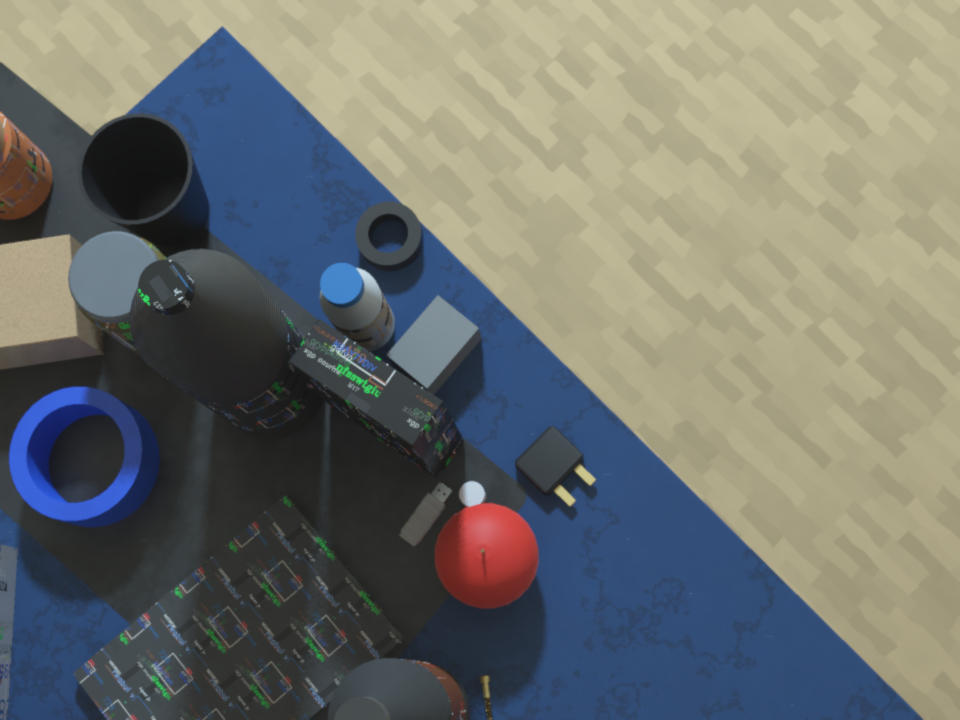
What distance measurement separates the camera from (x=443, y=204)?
2.034 meters

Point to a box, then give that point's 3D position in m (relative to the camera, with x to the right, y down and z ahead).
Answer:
(378,398), at (-0.068, 0.026, 1.019)

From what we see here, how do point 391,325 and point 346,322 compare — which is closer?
point 346,322

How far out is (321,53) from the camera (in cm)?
209.1

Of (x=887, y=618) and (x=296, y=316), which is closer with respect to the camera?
(x=296, y=316)

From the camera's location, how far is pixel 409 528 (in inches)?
45.74

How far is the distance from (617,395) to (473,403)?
79.9 centimetres

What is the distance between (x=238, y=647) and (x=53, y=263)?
0.325m

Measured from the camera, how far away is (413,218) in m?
1.201

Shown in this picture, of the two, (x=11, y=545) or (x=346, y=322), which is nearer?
(x=346, y=322)

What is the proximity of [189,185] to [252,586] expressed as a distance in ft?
1.002

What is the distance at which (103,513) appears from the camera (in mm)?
1143

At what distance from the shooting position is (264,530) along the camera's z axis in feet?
3.807

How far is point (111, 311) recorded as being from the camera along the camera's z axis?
3.551ft

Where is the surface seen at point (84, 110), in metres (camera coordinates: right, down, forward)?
(-0.546, -0.344, 2.099)

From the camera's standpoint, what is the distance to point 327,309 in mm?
1108

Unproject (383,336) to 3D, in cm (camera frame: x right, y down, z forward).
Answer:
(-7.5, -1.8, 118.0)

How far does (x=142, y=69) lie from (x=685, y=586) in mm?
1279
